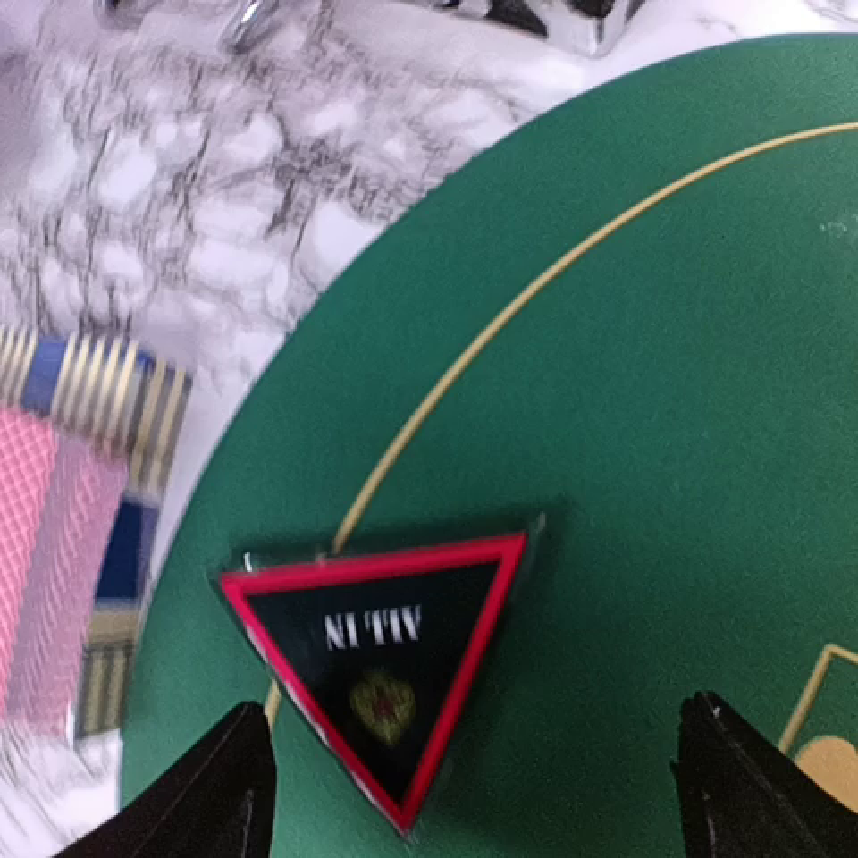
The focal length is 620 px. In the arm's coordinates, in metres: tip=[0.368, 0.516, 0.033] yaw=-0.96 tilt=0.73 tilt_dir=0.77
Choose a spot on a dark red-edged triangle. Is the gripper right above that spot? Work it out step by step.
Dark red-edged triangle: pixel (381, 678)
Going straight down, the gripper lands at: (490, 715)
Error right in the picture ~ -0.018 m
Error up in the picture ~ 0.009 m
Picture right, in the arm's axes = (cos(yaw), sin(yaw)) = (cos(-0.96), sin(-0.96)) = (0.574, -0.819)
Picture up, in the arm's axes = (-sin(yaw), cos(yaw)) = (0.819, 0.574)
Move = error right * picture right + error up * picture up = -0.018 * (0.574, -0.819) + 0.009 * (0.819, 0.574) = (-0.003, 0.020) m
Goal = tip + move = (0.368, 0.516) + (-0.003, 0.020) = (0.365, 0.536) m
Length of the move = sqrt((-0.003)**2 + 0.020**2) = 0.02022 m
Lined up (within 0.02 m)? 0.02022 >= 0.02, so no
